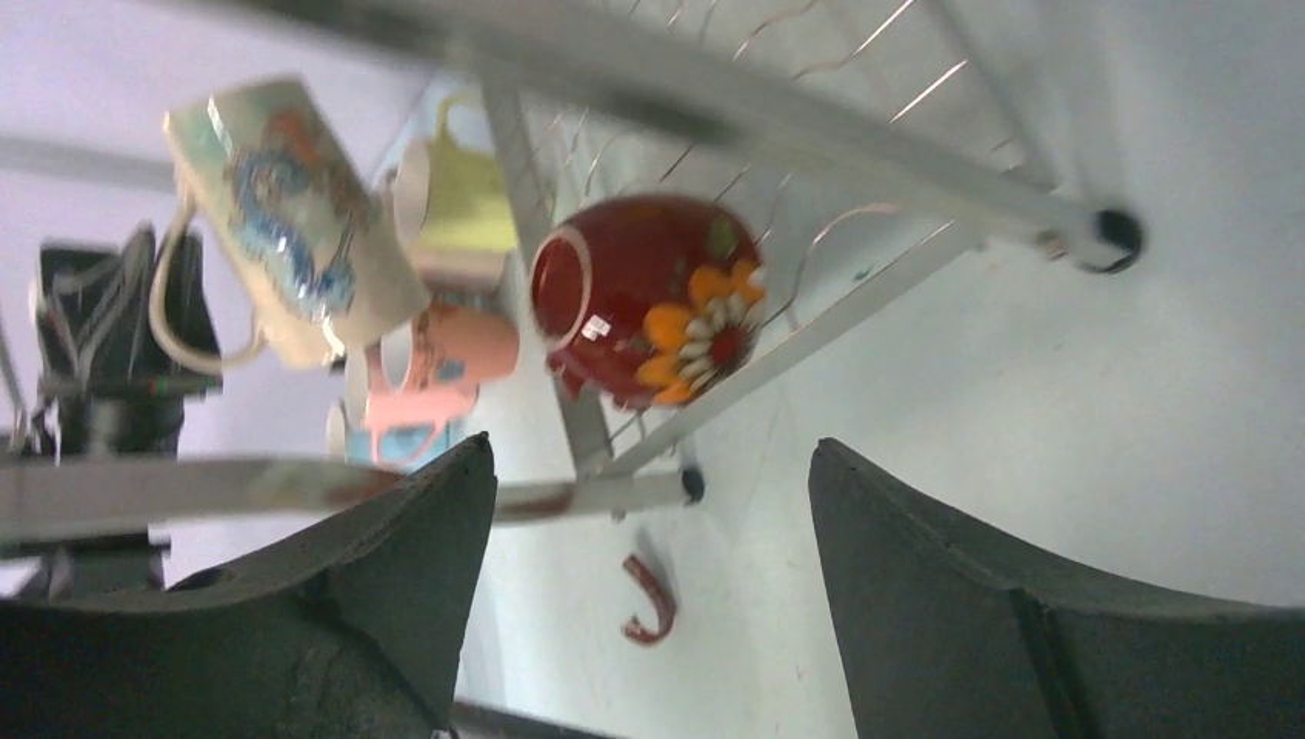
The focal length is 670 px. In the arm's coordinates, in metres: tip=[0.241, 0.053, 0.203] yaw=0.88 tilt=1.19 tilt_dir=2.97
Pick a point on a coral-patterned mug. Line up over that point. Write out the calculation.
Coral-patterned mug: at (645, 270)
Spot straight below the gripper: (1022, 425)
Error right in the image ≈ -0.108 m
Error up in the image ≈ 0.066 m
Image right, in the arm's axes = (cos(yaw), sin(yaw)) = (cos(0.88), sin(0.88)) = (0.637, 0.771)
Image up, in the arm's axes = (-sin(yaw), cos(yaw)) = (-0.771, 0.637)
Move = error right * image right + error up * image up = -0.108 * (0.637, 0.771) + 0.066 * (-0.771, 0.637) = (-0.120, -0.041) m
Goal = tip + move = (0.241, 0.053) + (-0.120, -0.041) = (0.121, 0.012) m
Distance to move = sqrt((-0.120)^2 + (-0.041)^2) = 0.127 m
Already lined up (within 0.02 m)? 0.127 >= 0.02, so no
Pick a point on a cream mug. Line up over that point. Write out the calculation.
Cream mug: at (337, 291)
Spot straight below the gripper: (1022, 425)
Error right in the image ≈ -0.265 m
Error up in the image ≈ 0.069 m
Image right, in the arm's axes = (cos(yaw), sin(yaw)) = (cos(0.88), sin(0.88)) = (0.637, 0.771)
Image up, in the arm's axes = (-sin(yaw), cos(yaw)) = (-0.771, 0.637)
Move = error right * image right + error up * image up = -0.265 * (0.637, 0.771) + 0.069 * (-0.771, 0.637) = (-0.222, -0.160) m
Goal = tip + move = (0.241, 0.053) + (-0.222, -0.160) = (0.019, -0.107) m
Distance to move = sqrt((-0.222)^2 + (-0.160)^2) = 0.274 m
Already lined up (within 0.02 m)? 0.274 >= 0.02, so no
